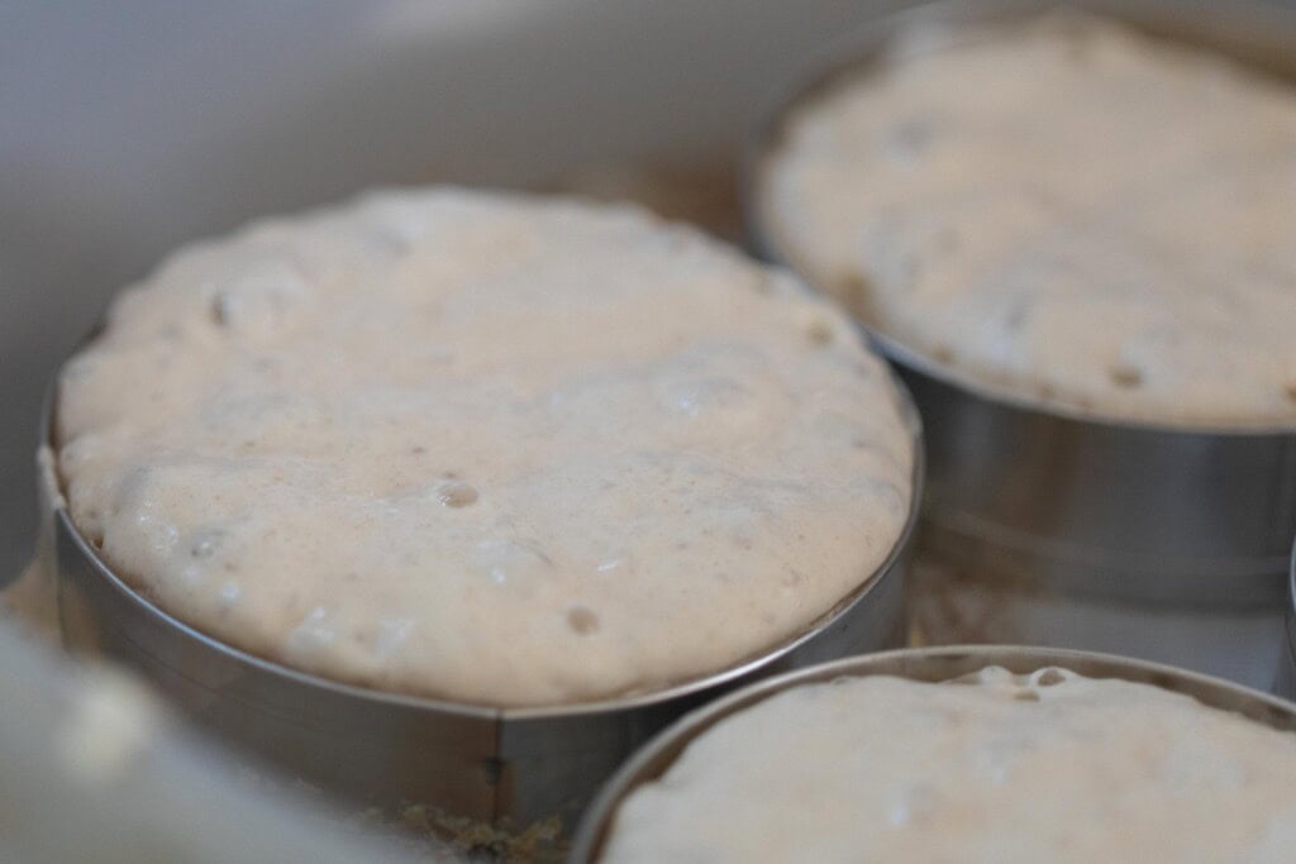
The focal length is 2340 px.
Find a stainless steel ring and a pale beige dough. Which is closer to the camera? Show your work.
Stainless steel ring: pixel (424, 730), depth ≈ 23.9 cm
Pale beige dough: pixel (485, 448), depth ≈ 27.4 cm
Comparison: 23.9 < 27.4
Closer to the camera: stainless steel ring
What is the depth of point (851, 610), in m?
0.258
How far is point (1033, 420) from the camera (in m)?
0.292
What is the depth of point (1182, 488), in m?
0.289
